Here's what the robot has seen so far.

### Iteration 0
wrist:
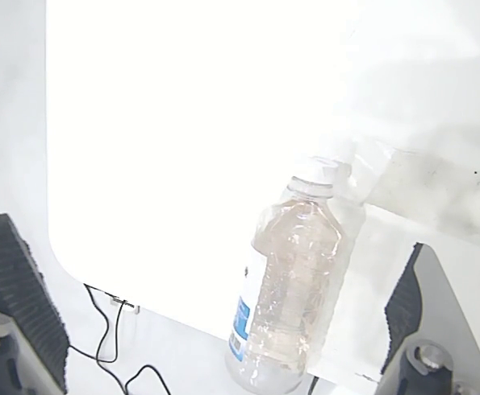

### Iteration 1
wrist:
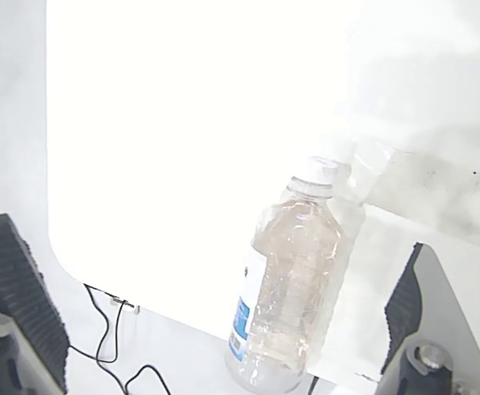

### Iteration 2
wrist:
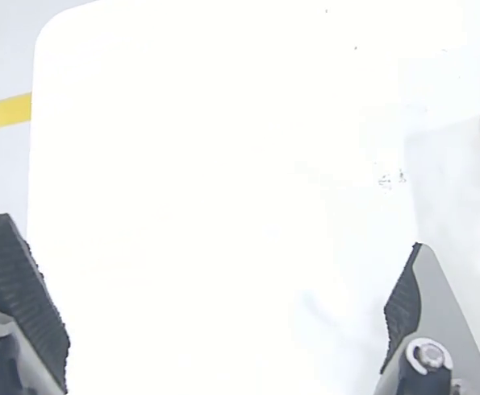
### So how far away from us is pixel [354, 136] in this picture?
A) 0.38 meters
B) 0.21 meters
A)

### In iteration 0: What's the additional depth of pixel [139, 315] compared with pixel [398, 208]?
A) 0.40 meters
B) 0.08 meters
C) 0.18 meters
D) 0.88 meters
D)

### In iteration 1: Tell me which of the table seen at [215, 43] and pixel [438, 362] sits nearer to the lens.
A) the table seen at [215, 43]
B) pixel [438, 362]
B)

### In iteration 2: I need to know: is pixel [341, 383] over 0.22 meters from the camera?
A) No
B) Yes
B)

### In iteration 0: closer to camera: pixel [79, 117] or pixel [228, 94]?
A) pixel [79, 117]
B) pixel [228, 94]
B)

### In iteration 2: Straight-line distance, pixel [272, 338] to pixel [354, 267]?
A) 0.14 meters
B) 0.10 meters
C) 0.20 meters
B)

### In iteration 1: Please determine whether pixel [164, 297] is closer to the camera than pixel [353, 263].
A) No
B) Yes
A)

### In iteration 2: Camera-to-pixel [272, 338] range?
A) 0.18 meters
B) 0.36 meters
B)

